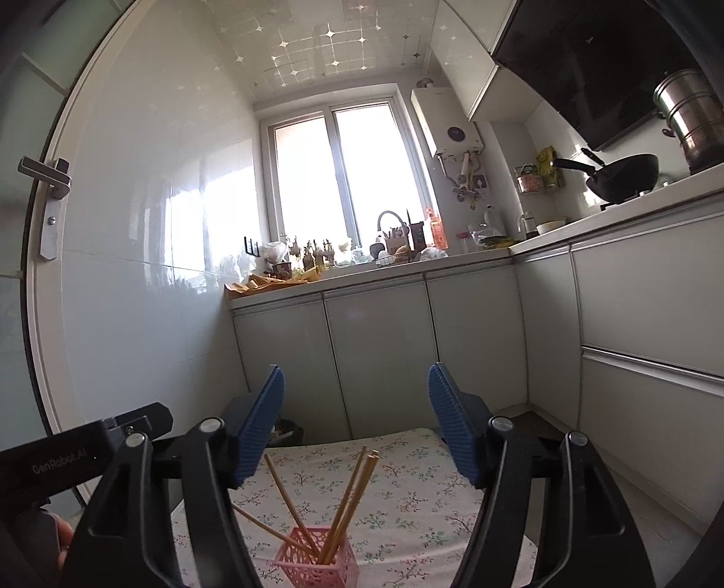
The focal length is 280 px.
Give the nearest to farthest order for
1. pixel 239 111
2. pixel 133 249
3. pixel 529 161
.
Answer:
pixel 133 249 → pixel 529 161 → pixel 239 111

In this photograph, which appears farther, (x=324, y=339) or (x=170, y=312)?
(x=324, y=339)

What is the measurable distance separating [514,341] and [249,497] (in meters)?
1.082

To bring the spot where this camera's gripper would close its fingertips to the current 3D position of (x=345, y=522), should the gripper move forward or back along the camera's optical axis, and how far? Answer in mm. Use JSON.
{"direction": "forward", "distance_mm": 113}

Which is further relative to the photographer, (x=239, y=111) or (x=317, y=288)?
(x=239, y=111)

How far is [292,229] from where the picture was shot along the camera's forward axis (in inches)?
69.72

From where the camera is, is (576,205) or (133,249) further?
(576,205)

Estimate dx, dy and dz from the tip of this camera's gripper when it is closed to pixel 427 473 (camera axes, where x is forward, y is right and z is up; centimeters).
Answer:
(33.3, 13.7, -30.7)

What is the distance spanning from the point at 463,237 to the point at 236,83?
1.760 m

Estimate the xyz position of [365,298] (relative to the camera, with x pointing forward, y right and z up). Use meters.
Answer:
(1.052, 0.032, 0.002)

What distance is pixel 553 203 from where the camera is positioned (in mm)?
1208

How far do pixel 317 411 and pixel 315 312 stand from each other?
0.402 m

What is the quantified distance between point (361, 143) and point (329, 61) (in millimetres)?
676

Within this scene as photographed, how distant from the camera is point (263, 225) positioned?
165.4cm

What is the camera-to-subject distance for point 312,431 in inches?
41.59

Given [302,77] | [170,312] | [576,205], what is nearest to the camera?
[170,312]

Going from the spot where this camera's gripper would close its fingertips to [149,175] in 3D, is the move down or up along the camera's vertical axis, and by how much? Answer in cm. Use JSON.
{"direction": "up", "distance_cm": 40.7}

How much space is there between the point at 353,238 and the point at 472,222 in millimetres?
745

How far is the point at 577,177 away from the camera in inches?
38.61

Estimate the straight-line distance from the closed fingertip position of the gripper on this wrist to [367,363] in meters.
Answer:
0.944

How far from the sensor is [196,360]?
30.25 inches

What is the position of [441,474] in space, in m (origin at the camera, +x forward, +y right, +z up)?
(0.446, 0.164, -0.339)

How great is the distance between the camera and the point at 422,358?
1041 millimetres

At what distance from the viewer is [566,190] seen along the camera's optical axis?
1.091m

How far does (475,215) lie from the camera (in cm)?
154.2

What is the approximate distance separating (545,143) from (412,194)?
3.089 ft

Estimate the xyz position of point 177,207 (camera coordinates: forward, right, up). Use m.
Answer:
(0.758, -0.604, 0.308)
